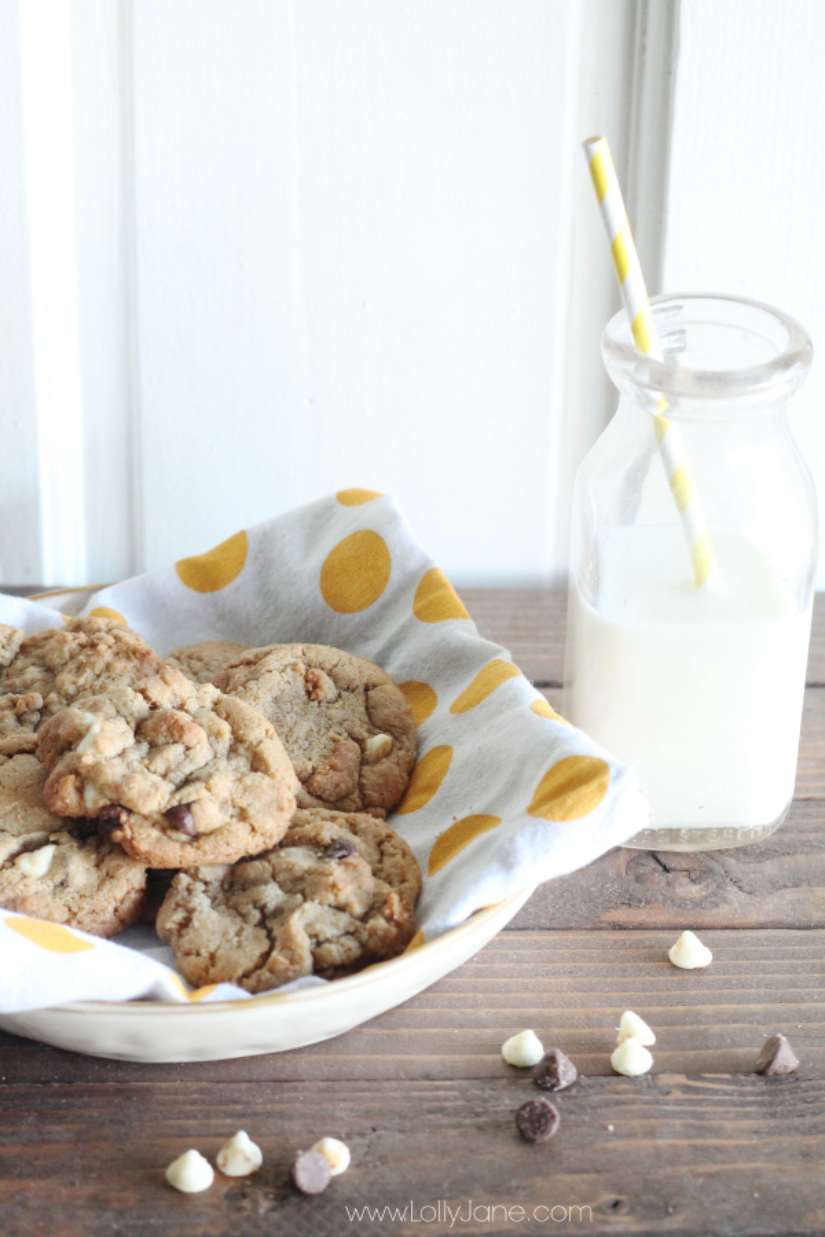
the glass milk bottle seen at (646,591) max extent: 149 mm
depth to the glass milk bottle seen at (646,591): 466 mm
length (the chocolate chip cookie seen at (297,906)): 61 mm
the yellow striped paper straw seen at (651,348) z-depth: 449 mm
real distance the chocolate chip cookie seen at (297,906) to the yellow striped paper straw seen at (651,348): 170 mm
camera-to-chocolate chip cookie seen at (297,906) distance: 398 mm
